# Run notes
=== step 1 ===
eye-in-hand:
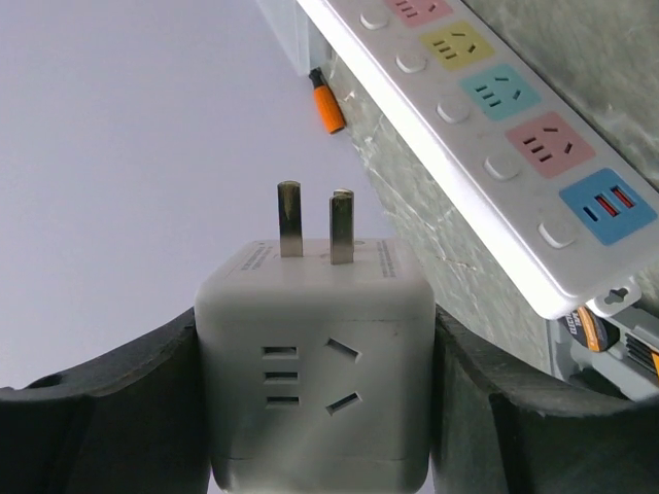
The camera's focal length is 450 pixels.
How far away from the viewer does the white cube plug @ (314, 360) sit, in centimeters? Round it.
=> 10
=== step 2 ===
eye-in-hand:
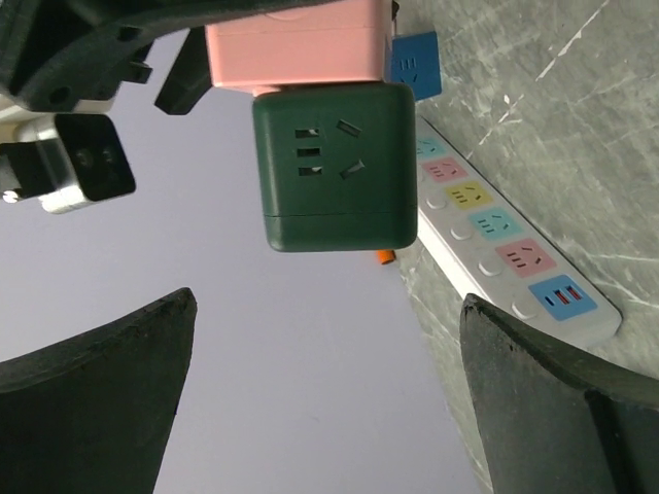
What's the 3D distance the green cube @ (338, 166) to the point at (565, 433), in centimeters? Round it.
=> 11
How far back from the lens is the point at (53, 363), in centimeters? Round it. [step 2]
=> 9
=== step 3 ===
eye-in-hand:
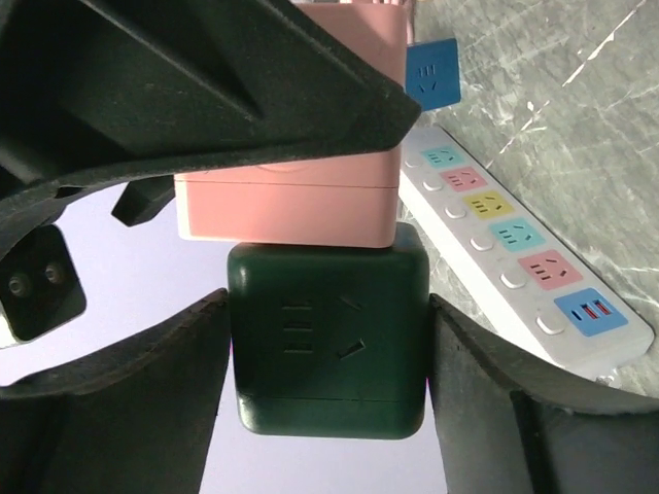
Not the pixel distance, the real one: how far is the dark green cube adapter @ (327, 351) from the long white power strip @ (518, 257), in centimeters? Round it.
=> 25
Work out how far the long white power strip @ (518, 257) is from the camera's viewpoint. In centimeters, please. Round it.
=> 32
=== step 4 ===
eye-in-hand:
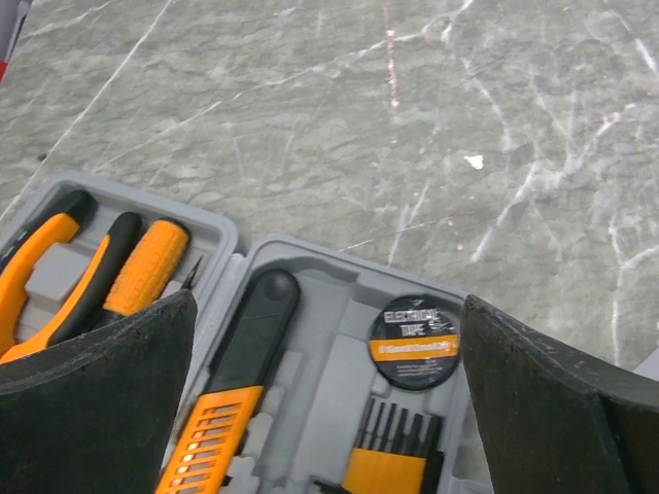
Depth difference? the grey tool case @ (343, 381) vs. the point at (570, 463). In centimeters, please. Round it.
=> 13
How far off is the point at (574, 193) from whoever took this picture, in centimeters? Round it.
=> 26
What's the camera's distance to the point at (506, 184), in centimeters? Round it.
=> 27
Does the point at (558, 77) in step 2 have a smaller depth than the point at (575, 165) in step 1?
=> no
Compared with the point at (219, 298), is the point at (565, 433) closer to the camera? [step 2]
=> yes
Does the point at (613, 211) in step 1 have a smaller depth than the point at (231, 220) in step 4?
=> yes
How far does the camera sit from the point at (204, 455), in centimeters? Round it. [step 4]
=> 19
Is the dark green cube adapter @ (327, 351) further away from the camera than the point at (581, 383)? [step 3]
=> yes
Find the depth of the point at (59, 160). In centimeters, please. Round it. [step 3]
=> 10
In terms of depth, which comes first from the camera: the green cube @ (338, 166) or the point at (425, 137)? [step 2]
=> green cube @ (338, 166)
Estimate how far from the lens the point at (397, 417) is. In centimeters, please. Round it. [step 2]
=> 71
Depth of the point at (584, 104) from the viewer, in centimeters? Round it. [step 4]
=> 29
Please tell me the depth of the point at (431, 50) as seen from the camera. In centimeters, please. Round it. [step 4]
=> 32
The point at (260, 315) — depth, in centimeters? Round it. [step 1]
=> 10
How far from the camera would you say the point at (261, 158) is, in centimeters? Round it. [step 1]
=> 62
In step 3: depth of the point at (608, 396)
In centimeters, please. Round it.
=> 7
